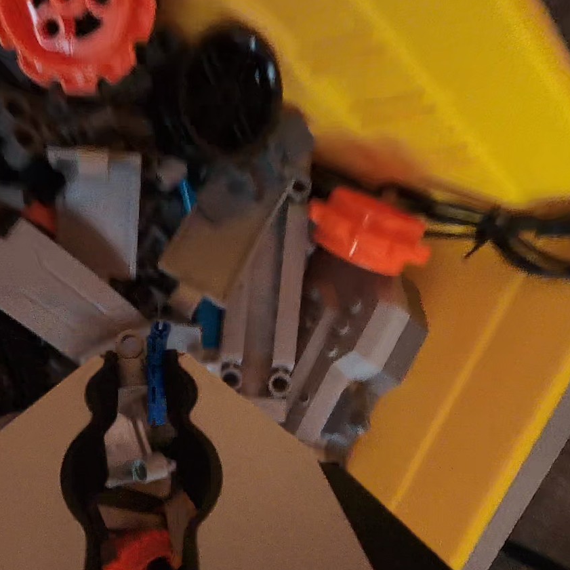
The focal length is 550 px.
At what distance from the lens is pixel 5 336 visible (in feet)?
0.467

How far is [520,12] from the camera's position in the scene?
0.136 meters

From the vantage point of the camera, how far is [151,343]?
0.138 metres

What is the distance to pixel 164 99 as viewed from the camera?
5.99 inches

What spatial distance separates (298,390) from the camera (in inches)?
7.32

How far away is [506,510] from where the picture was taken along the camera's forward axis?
402 mm

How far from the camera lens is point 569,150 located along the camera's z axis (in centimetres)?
16.7

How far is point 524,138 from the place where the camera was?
168 millimetres

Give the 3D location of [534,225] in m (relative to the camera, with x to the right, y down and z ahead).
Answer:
(0.067, -0.013, 0.186)

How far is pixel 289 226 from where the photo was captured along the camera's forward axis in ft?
0.619
